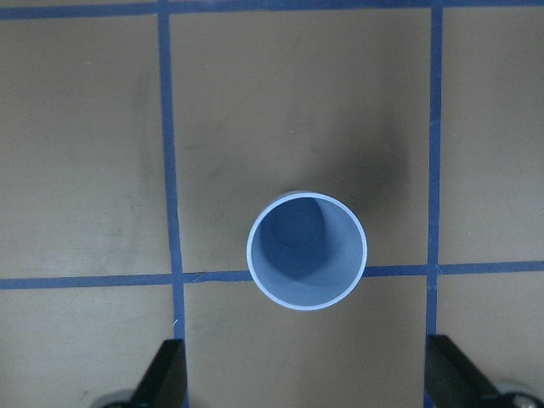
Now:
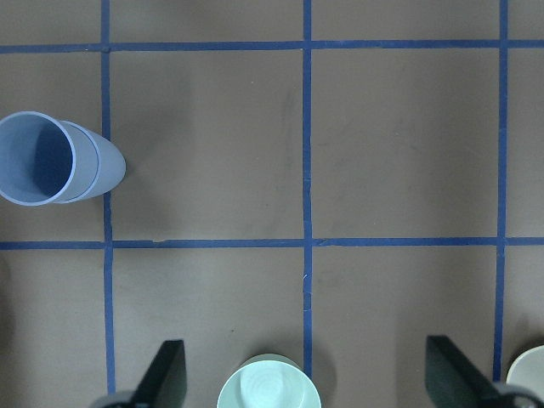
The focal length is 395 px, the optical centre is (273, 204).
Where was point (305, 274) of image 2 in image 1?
[176, 320]
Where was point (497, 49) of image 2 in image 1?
[429, 9]
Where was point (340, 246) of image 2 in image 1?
[221, 282]
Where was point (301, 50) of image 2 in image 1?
[154, 16]
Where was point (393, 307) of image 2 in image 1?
[293, 357]
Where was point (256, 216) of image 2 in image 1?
[105, 245]
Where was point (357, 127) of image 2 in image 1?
[237, 122]
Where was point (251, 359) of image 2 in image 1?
out of view
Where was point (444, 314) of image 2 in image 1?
[359, 364]
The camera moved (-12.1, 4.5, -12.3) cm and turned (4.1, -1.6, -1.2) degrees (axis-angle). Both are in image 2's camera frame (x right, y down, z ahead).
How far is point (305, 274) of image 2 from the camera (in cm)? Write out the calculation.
Same point in image 1: (176, 320)
Lens distortion: small
Without the rotation = (176, 320) rotated by (-4.1, 1.6, 1.2) degrees = (183, 349)
Parallax in x = 183 - 305 = -122 px
Pixels from centre = 183 - 273 = -90 px
Depth = (focal length * move right - pixels from centre * move ahead) / parallax = (395 * (-12.1) - (-90) * (-12.3)) / (-122) = (-4779.5 - 1107) / (-122) = -5886.5 / (-122) = 48.2 cm
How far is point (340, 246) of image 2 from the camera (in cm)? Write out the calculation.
Same point in image 1: (221, 282)
Lens distortion: small
Without the rotation = (221, 282) rotated by (-4.1, 1.6, 1.2) degrees = (229, 311)
Parallax in x = 229 - 340 = -111 px
Pixels from centre = 229 - 273 = -44 px
Depth = (focal length * move right - pixels from centre * move ahead) / parallax = (395 * (-12.1) - (-44) * (-12.3)) / (-111) = (-4779.5 - 541.2) / (-111) = -5320.7 / (-111) = 47.9 cm
